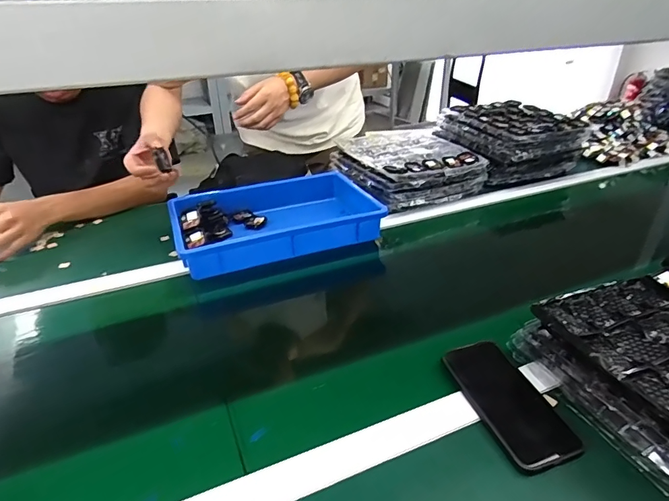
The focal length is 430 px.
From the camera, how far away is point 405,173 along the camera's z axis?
0.900 m

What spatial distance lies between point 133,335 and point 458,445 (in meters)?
1.104

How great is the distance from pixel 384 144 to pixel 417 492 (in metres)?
0.838

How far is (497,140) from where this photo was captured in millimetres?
997

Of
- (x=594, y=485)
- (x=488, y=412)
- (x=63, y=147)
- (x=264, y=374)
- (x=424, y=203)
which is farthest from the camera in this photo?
(x=264, y=374)

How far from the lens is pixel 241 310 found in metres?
1.342

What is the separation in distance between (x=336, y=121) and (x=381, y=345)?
0.805 meters

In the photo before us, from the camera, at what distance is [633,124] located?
46.44 inches

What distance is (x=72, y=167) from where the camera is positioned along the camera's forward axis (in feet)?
3.541

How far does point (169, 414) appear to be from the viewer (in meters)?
1.411

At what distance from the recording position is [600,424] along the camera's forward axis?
0.444 m

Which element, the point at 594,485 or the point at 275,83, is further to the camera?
the point at 275,83

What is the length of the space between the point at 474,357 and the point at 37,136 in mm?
1081

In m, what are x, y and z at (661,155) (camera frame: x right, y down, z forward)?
(0.863, -0.252, 1.136)

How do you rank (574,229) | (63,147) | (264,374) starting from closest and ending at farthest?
(63,147)
(574,229)
(264,374)

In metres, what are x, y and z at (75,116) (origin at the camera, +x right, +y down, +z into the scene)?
(-0.609, -0.316, 1.013)

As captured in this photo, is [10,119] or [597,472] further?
[10,119]

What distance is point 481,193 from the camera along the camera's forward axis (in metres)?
1.033

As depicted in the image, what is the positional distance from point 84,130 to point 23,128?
0.128 metres

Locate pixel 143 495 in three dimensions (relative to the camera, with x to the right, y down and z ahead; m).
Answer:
(-0.182, 0.233, 0.410)

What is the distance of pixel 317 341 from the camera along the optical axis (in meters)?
1.405

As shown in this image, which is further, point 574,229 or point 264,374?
point 264,374

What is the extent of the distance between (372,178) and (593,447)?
0.647 meters
